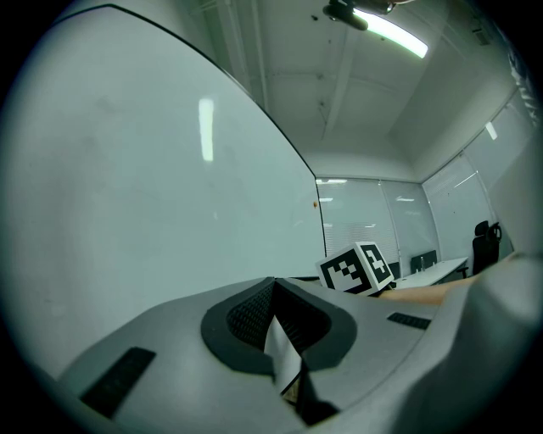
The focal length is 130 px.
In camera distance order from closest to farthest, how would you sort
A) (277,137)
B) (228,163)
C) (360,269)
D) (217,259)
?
(360,269)
(217,259)
(228,163)
(277,137)

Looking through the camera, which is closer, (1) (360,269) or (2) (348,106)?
(1) (360,269)

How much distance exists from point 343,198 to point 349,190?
0.682ft

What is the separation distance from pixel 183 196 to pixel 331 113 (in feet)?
8.593

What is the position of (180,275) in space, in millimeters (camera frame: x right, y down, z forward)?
(-109, 70, 125)

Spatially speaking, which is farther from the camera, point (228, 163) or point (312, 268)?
point (312, 268)

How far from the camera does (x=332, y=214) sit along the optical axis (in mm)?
1781

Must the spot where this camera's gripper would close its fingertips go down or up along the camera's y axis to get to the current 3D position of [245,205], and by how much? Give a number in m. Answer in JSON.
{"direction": "up", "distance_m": 0.074}

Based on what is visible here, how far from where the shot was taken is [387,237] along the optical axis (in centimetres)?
158.6

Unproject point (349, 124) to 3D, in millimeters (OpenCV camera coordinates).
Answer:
(1565, -1889, 2058)

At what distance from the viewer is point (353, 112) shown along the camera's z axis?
5.917ft

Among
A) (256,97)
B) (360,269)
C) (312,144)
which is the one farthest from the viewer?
(312,144)

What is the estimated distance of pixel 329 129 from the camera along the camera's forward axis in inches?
79.26

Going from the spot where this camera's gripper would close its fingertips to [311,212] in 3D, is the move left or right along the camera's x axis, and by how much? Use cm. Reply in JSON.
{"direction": "right", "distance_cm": 17.0}

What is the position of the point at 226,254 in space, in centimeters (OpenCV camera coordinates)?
(-7.0, 5.9, 18.6)

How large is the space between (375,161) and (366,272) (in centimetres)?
278.2

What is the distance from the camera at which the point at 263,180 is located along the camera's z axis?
0.997 ft

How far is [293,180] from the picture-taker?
1.538 feet

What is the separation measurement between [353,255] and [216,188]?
0.216 meters

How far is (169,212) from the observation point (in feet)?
0.424

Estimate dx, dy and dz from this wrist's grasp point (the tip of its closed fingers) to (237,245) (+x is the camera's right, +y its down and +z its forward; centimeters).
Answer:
(-6.6, -0.4, 9.7)

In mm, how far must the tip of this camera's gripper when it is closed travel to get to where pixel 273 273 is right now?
172

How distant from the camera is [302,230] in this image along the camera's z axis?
43.8cm

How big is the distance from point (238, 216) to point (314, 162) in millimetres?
2124

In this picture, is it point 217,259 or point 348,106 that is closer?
point 217,259

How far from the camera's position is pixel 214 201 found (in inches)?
7.28

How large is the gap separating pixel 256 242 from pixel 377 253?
0.681ft
